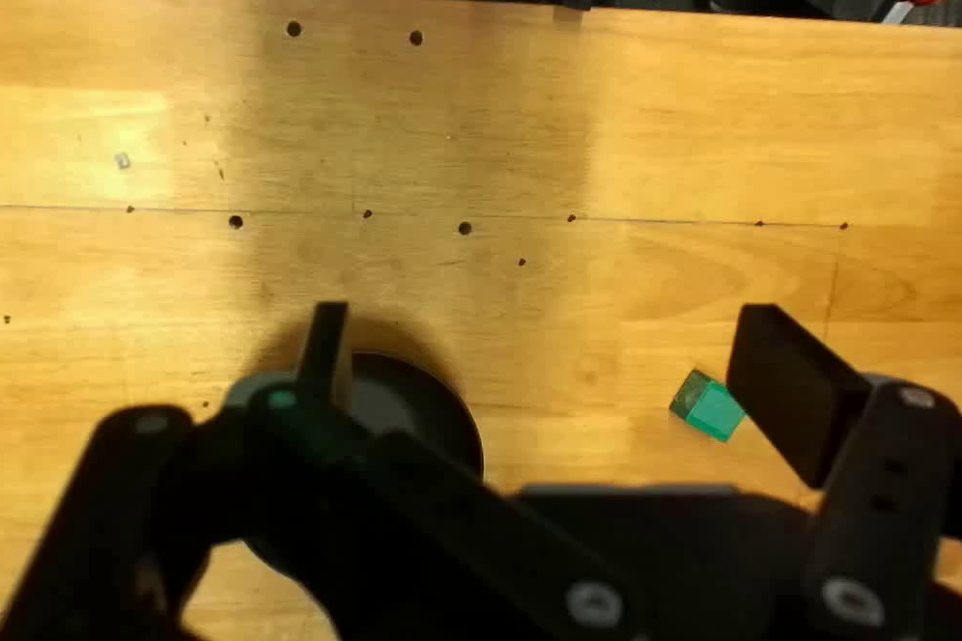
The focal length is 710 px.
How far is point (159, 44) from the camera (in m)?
0.46
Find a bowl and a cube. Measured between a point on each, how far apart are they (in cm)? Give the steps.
Bowl: at (433, 409), depth ≈ 51.2 cm
Cube: at (708, 406), depth ≈ 53.2 cm
Offset in the image plane ≈ 20.7 cm
Depth offset = 53.2 - 51.2 = 2.0 cm
Straight-line distance = √(offset in the image plane² + depth offset²) = √(20.7² + 2.0²) = 20.8 cm
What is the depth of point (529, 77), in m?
0.49
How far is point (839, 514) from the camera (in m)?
0.08
